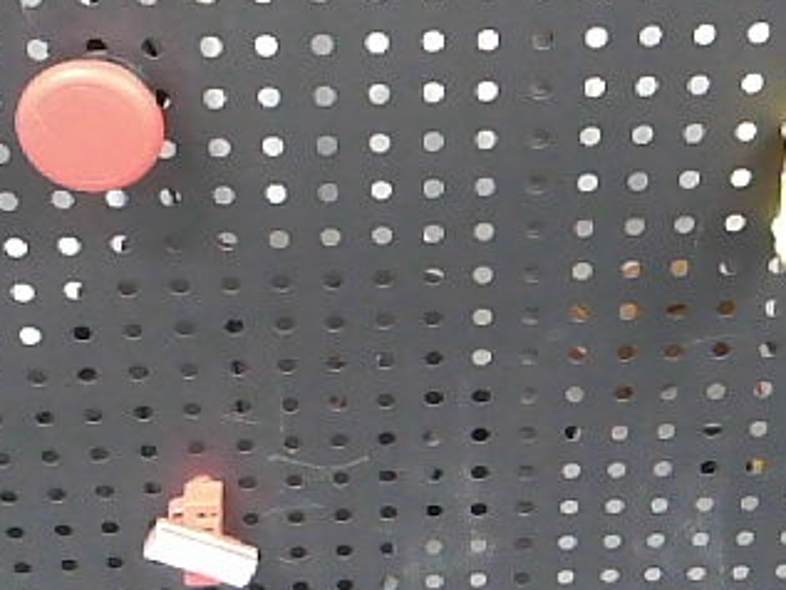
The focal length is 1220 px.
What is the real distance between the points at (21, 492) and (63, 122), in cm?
15.1
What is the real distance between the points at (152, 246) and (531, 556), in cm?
17.8
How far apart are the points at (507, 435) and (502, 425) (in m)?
0.004
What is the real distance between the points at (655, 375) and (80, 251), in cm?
18.9
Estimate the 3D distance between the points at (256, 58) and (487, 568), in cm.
20.6
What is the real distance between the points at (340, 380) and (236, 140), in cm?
9.2
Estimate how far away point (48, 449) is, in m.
0.405
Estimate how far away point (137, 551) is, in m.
0.427
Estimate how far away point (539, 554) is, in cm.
43.7
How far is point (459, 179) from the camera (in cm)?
37.0
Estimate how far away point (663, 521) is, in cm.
43.3
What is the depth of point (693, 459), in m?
0.420
